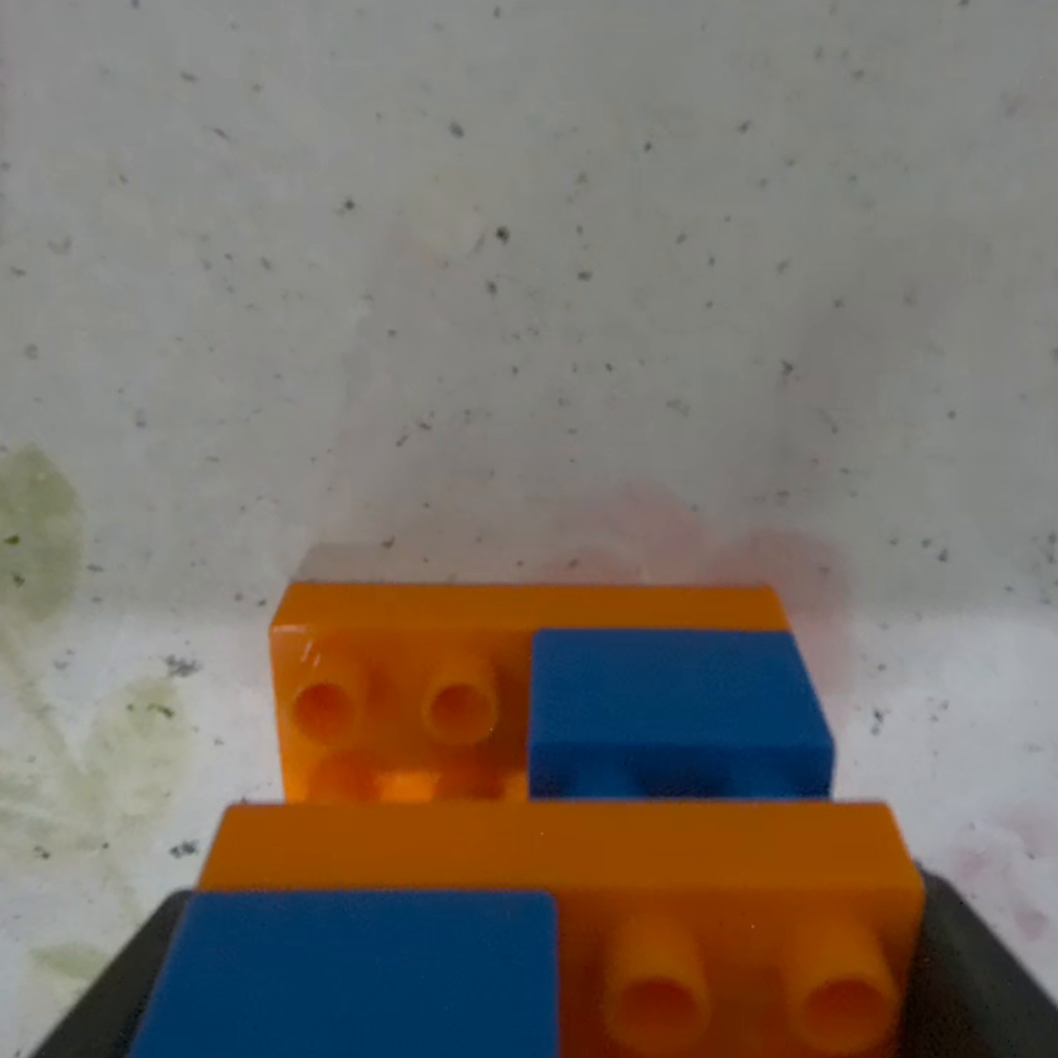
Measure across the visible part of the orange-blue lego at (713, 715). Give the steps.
Actual size ~ 3.1 cm
Edge pixels: (531, 715), (823, 715)
Size in pixels = 823 - 531 = 292 px
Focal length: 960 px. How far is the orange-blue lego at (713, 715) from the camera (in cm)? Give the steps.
Distance from the camera = focal length * actual size / size in pixels = 960 * 3.1 / 292 = 10.2 cm
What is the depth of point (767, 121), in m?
0.107
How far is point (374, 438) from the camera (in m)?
0.118
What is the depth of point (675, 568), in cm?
12.4
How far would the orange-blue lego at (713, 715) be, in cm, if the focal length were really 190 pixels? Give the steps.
Distance from the camera = focal length * actual size / size in pixels = 190 * 3.1 / 292 = 2.0 cm
